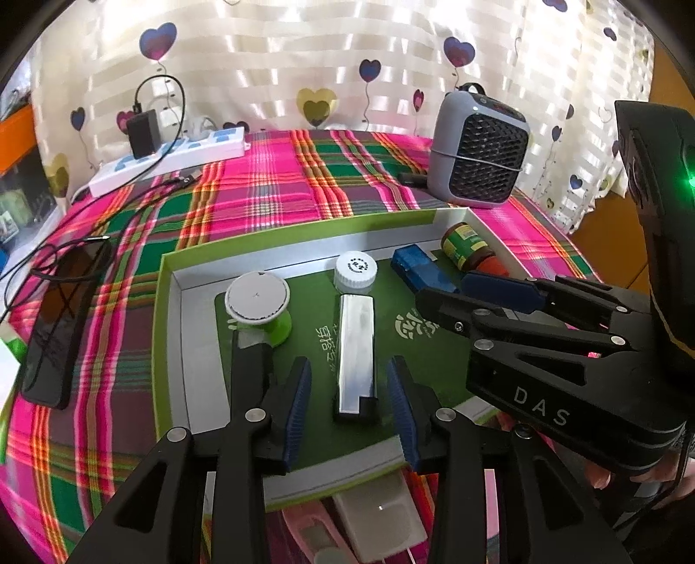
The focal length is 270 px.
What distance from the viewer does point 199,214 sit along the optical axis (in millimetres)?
219

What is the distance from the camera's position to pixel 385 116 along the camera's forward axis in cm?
41.3

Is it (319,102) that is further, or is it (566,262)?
(319,102)

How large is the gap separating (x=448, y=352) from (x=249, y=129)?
0.45m

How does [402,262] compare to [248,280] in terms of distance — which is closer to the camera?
[248,280]

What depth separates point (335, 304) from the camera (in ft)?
0.56

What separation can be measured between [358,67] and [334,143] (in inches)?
5.92

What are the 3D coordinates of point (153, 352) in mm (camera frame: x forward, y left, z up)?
(99, 90, -27)

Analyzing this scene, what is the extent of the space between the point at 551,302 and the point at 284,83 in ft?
1.49

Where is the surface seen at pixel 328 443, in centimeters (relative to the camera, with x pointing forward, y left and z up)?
(11.8, 0.9, -7.4)

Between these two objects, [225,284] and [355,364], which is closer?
[355,364]

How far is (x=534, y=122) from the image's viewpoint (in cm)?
42.2

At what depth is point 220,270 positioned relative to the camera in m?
0.17

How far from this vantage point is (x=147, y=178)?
269 mm

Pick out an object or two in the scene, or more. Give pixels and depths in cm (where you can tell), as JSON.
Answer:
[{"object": "small white round-capped jar", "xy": [355, 271], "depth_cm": 16.7}, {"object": "black phone", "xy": [61, 329]}, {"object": "shallow green-lined cardboard tray", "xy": [167, 303], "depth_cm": 13.2}, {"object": "shiny silver rectangular lighter", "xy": [357, 347], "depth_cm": 14.4}]

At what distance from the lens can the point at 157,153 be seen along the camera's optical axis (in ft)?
0.89

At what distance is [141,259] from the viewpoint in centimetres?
17.7

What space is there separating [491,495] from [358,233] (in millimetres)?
184
